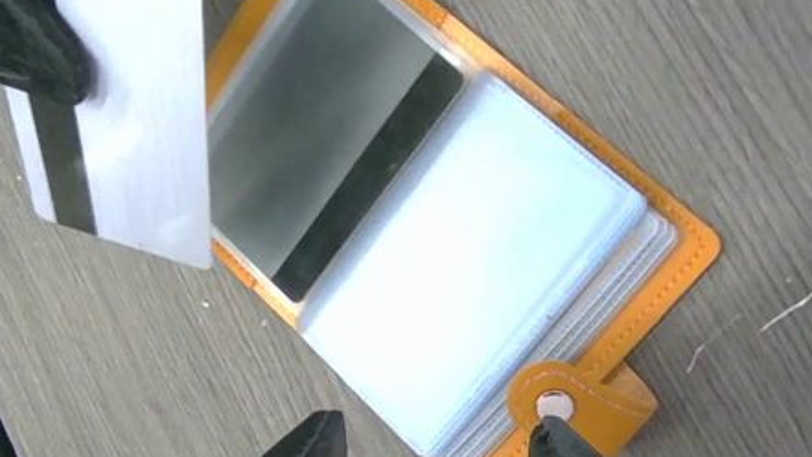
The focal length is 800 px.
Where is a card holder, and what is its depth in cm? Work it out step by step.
Pixel: (442, 225)
Edges: (318, 353), (539, 88)
Apparent size = sqrt((539 - 318)**2 + (353 - 88)**2) = 345 px
Physical size ~ 9.9 cm
Depth = focal length * physical size / apparent size = 800 * 9.9 / 345 = 23.0 cm
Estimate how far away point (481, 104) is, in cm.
21.6
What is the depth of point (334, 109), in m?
0.235
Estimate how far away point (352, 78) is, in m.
0.232
